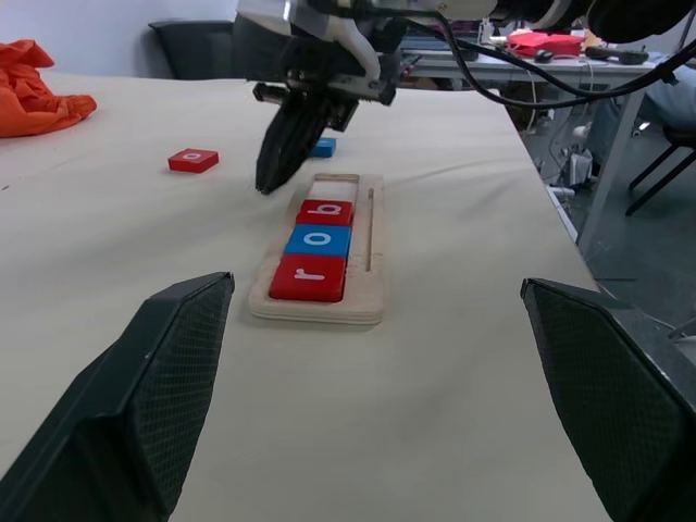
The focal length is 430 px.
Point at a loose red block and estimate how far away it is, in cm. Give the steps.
Pixel: (193, 160)
Edge pixels: (169, 159), (217, 163)
Size in the image = sqrt((217 - 169)^2 + (163 - 159)^2) = 48 px
Real size ≈ 3.9 cm
Depth = focal length * real size / size in the image = 430 * 3.9 / 48 = 34.9 cm
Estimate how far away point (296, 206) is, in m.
0.287
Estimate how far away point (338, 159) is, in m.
0.388
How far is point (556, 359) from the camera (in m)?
0.087
